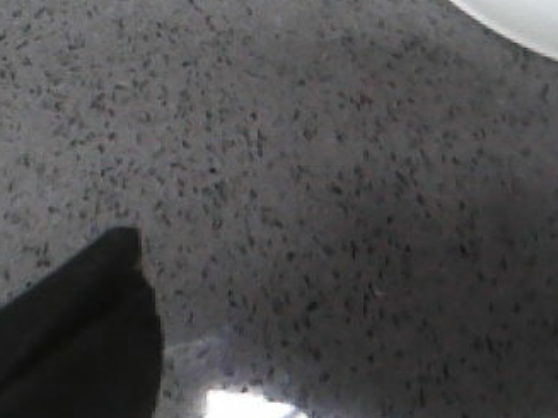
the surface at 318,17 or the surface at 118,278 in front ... surface at 118,278
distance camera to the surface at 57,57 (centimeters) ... 24.1
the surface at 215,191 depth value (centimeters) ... 22.6
